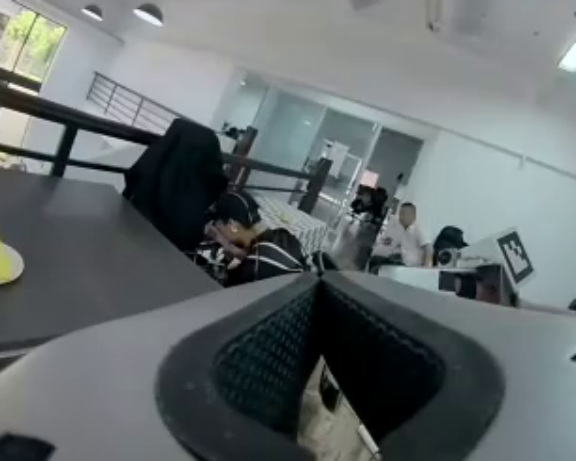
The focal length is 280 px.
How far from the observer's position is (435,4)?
6.989ft

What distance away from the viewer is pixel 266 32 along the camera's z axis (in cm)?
386.7

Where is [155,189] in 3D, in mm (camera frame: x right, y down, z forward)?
(-596, -161, 1246)

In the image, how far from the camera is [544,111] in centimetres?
235.1

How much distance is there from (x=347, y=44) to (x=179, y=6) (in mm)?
3955

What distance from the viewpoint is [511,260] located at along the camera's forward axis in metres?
0.271

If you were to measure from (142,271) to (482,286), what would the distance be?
83.7 cm

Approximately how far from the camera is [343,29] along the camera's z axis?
3323mm

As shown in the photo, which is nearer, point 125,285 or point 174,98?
point 125,285

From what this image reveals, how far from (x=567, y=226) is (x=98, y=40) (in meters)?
9.256

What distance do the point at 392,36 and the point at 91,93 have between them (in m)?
6.889

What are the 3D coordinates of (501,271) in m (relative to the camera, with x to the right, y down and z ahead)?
(0.211, 0.055, 0.254)

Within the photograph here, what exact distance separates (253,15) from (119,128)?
4152 mm

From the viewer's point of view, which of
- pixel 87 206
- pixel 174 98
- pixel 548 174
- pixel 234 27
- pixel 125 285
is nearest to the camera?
pixel 125 285

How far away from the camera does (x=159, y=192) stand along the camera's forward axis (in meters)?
1.258

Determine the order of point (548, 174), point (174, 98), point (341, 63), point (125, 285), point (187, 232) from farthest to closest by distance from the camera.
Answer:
point (174, 98)
point (341, 63)
point (548, 174)
point (187, 232)
point (125, 285)

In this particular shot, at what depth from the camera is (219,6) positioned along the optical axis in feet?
13.684

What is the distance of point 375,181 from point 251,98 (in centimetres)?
290.6

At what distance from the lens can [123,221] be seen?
102.6 centimetres

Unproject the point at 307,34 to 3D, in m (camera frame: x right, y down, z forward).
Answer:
(0.244, -2.887, 3.582)

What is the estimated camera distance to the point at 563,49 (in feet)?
6.012

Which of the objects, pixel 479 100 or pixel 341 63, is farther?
pixel 341 63

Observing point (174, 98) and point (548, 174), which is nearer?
point (548, 174)
